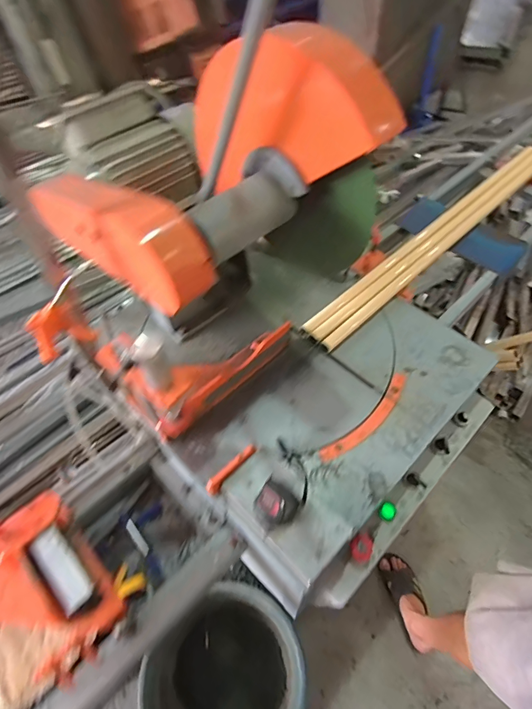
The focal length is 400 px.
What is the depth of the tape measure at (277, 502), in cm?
62.3
